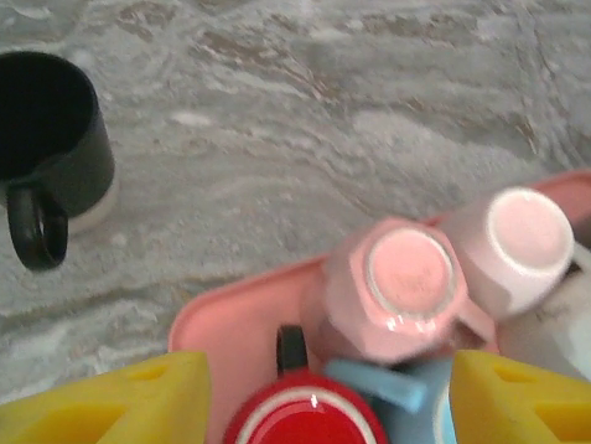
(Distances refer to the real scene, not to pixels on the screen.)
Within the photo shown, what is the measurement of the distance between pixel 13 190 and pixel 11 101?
7.5 cm

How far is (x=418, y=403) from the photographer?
0.773ft

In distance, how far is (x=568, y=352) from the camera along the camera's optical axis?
274mm

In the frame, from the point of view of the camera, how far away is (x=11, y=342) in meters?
0.32

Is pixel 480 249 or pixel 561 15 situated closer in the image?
pixel 480 249

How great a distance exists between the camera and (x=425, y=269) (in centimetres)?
24.5

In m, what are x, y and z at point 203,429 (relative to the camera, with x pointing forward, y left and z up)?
(0.097, 0.018, -0.040)

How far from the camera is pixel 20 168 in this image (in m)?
0.34

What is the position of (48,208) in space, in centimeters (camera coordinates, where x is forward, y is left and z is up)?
(28.8, 14.2, 0.8)

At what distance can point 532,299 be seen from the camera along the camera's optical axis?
0.918ft

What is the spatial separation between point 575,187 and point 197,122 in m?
0.32

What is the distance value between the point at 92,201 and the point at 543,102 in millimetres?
398

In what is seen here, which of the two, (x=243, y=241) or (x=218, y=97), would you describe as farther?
(x=218, y=97)

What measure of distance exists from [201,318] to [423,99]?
0.27 meters

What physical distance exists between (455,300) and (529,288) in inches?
2.27

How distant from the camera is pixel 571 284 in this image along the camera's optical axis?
281 mm

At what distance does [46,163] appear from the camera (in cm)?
35.5

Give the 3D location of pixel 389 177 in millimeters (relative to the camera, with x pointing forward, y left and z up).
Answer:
(395, -77, 36)

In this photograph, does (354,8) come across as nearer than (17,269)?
No

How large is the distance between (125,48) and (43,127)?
130mm

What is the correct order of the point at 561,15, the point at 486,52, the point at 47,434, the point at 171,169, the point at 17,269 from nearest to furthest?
1. the point at 47,434
2. the point at 17,269
3. the point at 171,169
4. the point at 486,52
5. the point at 561,15

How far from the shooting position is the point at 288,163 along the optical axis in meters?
0.39

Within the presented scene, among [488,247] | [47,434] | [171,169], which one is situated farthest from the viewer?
[171,169]
